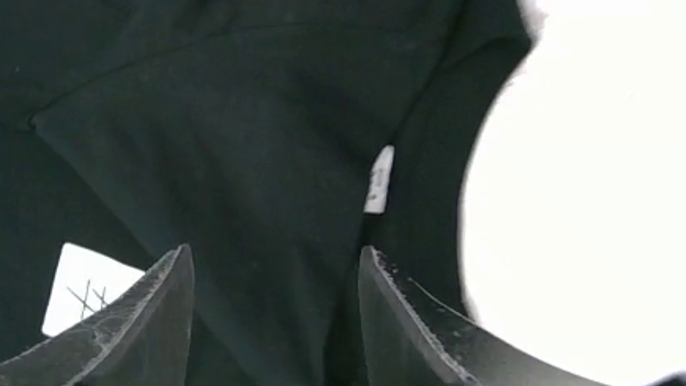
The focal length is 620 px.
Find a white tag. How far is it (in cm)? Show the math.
Pixel: (382, 167)
Opposite edges: (373, 212), (385, 147)
Size in the image = √((385 − 373)² + (212 − 147)²) = 66 px
Physical size ≈ 3.0 cm
Depth = focal length × physical size ÷ size in the image = 620 × 3.0 ÷ 66 = 28.2 cm
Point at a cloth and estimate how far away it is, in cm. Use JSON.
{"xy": [27, 70], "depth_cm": 32.7}
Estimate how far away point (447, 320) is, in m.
0.098
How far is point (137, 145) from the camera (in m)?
0.306
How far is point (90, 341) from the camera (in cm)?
9.1
